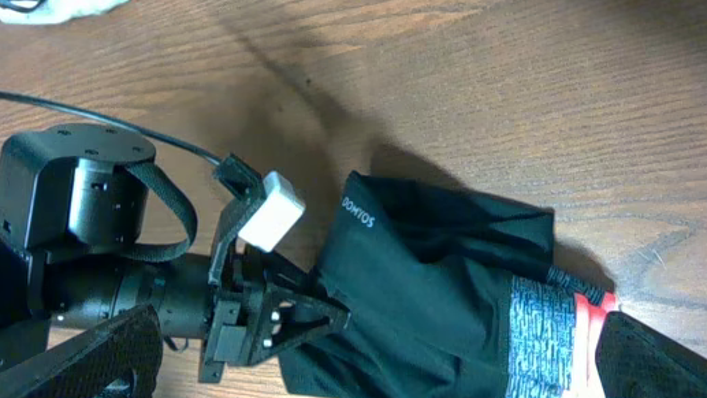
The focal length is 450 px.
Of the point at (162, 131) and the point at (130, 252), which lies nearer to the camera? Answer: The point at (130, 252).
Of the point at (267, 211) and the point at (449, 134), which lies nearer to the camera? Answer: The point at (267, 211).
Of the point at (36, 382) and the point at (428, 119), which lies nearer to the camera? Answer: The point at (36, 382).
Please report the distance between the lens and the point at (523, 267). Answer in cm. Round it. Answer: About 31cm.
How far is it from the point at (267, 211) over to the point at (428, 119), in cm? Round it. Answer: About 15cm.
